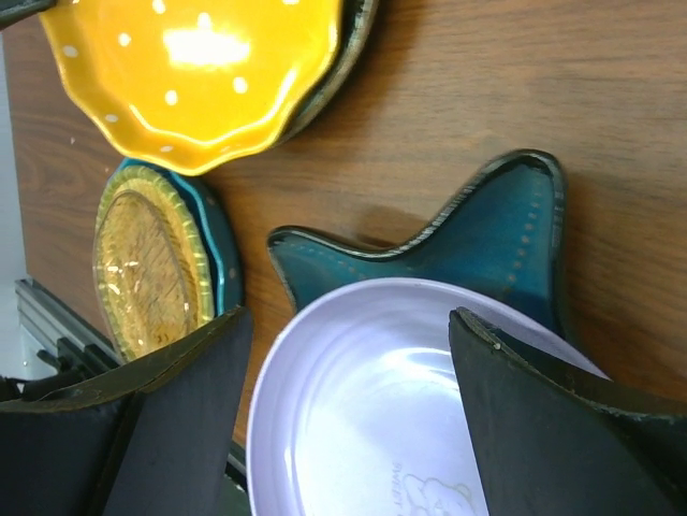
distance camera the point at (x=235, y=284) It's 0.294 m away.
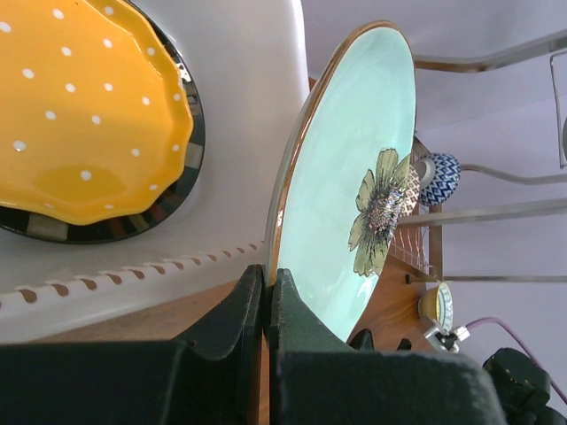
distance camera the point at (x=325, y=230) It's 0.196 m away.
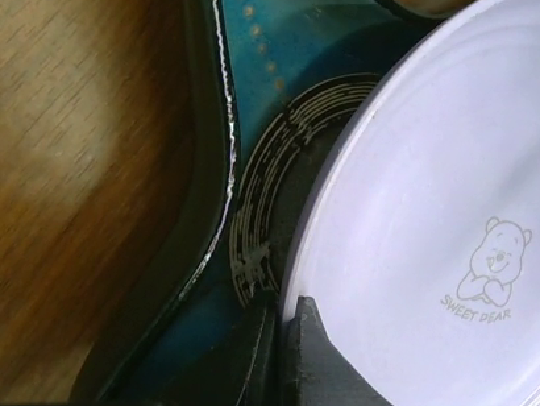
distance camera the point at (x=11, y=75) It's 0.123 m away.
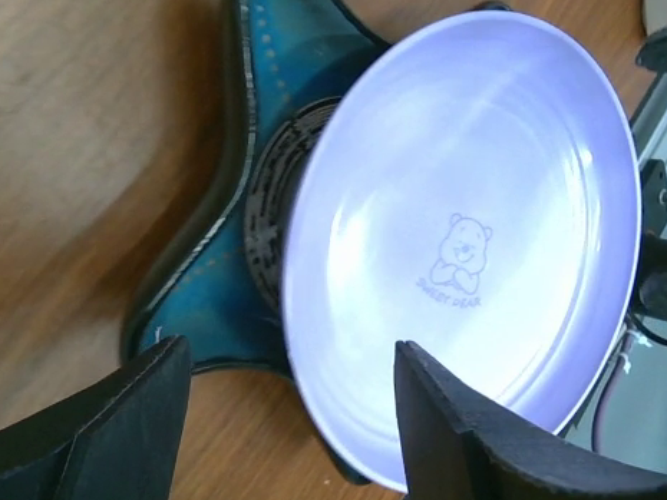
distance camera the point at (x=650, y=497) It's 0.041 m away.
